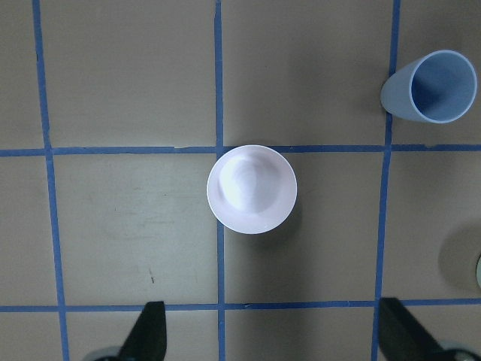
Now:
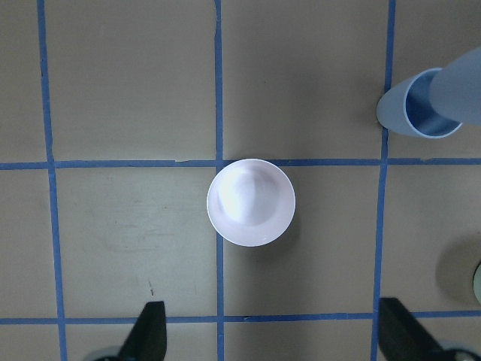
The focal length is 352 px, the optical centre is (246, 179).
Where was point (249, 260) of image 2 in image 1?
[250, 248]
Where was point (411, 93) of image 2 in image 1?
[417, 76]
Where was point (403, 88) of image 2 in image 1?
[409, 71]
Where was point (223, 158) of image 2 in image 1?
[224, 144]
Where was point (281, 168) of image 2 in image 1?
[282, 154]
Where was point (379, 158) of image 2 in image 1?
[382, 144]
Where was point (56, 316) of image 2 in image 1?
[57, 303]
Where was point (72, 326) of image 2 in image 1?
[73, 313]
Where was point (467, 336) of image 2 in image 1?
[469, 324]
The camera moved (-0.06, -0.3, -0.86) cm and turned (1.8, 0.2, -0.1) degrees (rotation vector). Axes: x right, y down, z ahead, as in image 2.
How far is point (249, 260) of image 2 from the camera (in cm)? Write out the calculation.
Same point in image 1: (250, 248)
Lens distortion: small
With the camera's turn undone = (250, 248) rotated by (-1.8, -0.2, 0.1) degrees = (249, 260)
Disparity in x = 249 − 249 = 0 px, too small to triangulate
Depth ≈ 53.2 cm
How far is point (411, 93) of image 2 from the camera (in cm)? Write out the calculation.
Same point in image 1: (417, 76)
Lens distortion: small
With the camera's turn undone = (417, 76) rotated by (-1.8, -0.2, 0.1) degrees = (414, 88)
Disparity in y = 88 − 93 = -5 px, too small to triangulate
Depth ≈ 47.4 cm
